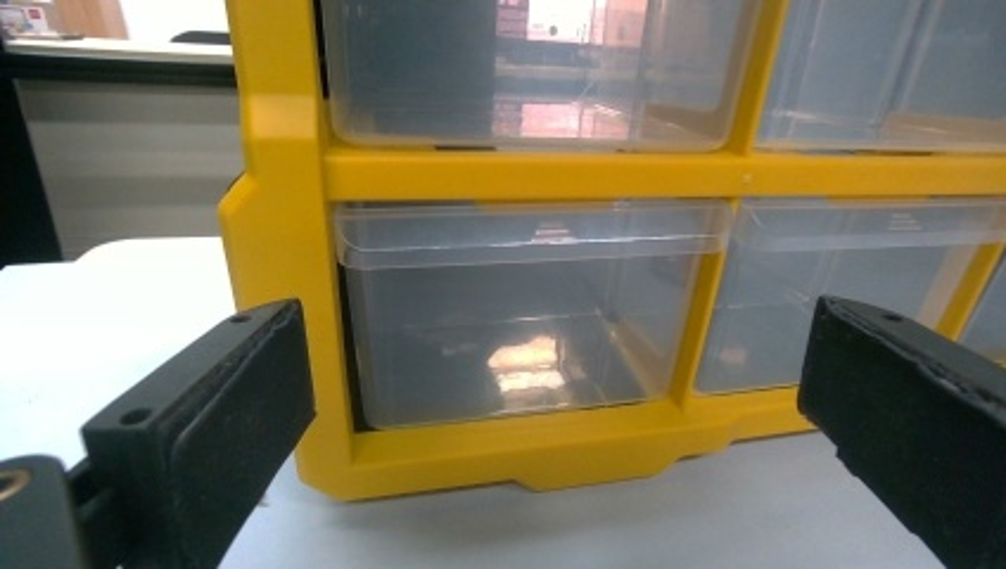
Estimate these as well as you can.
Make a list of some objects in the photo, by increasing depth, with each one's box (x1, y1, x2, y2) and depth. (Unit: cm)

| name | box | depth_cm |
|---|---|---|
| yellow storage rack | [221, 0, 1006, 500] | 12.2 |
| clear plastic drawer | [323, 0, 759, 152] | 13.9 |
| clear plastic drawer | [759, 0, 1006, 152] | 15.6 |
| clear plastic drawer | [337, 199, 731, 429] | 16.5 |
| clear plastic drawer | [698, 199, 1006, 394] | 19.6 |

